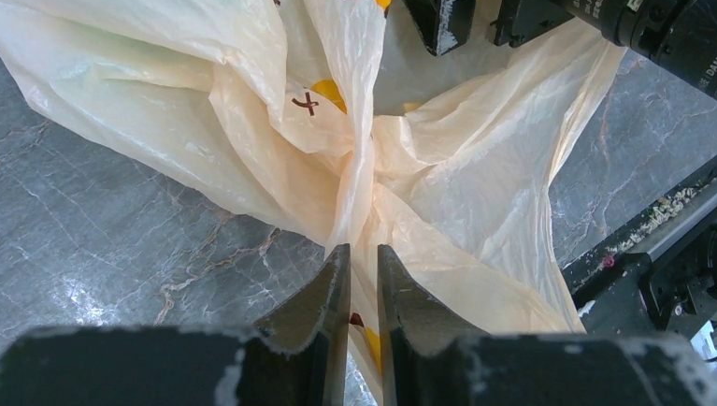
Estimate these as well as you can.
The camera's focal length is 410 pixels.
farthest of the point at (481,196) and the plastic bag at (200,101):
point at (481,196)
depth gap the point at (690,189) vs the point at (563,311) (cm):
9
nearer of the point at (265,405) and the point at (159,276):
point at (265,405)
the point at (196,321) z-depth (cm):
19
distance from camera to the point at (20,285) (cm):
17
